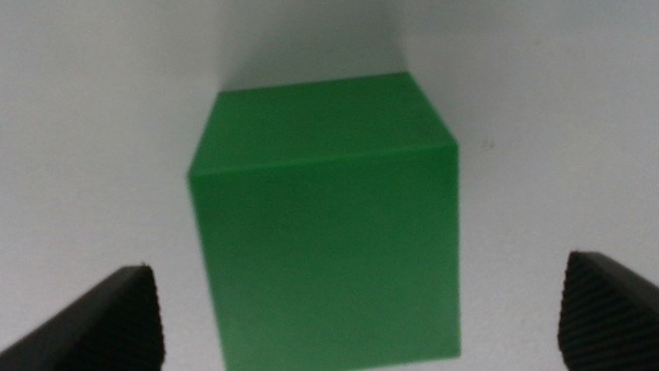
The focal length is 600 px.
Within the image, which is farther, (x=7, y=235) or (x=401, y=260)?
(x=7, y=235)

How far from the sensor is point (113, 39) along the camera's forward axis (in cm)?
13.7

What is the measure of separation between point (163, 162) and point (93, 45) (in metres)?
0.032

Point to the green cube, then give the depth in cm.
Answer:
[329,229], 10.5 cm

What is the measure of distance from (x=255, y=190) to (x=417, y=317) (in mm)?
40

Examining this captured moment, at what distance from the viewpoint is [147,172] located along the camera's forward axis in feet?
0.495

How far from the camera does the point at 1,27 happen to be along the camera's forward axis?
0.134 metres

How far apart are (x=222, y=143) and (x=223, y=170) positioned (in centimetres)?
1.4

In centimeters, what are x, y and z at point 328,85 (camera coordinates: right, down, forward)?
(0.0, -2.4, 14.3)

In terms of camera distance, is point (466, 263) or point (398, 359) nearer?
point (398, 359)

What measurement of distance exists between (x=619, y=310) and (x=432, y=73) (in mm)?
72

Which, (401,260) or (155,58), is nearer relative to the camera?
(401,260)

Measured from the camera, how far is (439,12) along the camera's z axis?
14.0 centimetres

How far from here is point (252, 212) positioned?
103mm

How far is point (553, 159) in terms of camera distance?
15.9cm

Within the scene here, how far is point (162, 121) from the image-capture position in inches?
5.73

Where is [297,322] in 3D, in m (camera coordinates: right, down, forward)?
(-0.006, 0.025, 0.112)

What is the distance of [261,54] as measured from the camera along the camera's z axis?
0.463ft
